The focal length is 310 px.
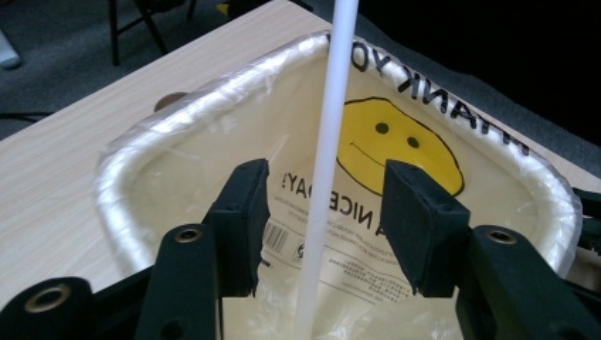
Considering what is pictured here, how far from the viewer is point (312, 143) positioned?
0.741 ft

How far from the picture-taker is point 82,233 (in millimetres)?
262

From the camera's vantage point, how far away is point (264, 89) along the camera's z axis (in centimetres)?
16.3

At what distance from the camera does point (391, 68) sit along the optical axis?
16.7cm

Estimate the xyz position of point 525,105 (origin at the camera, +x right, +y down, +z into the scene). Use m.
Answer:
(0.860, -0.248, 1.169)

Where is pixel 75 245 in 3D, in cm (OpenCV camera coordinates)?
(-18.9, 6.3, 25.6)

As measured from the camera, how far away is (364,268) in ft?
0.73

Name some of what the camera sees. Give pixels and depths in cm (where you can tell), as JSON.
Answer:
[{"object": "white stick", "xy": [326, 163]}, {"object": "plastic bag", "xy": [396, 142], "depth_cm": 19.4}]

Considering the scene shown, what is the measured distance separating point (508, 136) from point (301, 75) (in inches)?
4.45

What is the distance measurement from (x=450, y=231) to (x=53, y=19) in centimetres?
193.5

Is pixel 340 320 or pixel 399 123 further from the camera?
pixel 340 320

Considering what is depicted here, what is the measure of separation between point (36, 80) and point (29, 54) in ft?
0.58

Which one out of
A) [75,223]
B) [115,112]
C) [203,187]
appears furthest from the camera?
[115,112]

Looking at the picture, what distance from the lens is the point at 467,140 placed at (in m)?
0.15

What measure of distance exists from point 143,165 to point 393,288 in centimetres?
18.0

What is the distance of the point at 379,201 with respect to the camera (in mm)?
215

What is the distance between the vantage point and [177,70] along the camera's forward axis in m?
0.38

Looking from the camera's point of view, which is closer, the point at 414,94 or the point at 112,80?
the point at 414,94
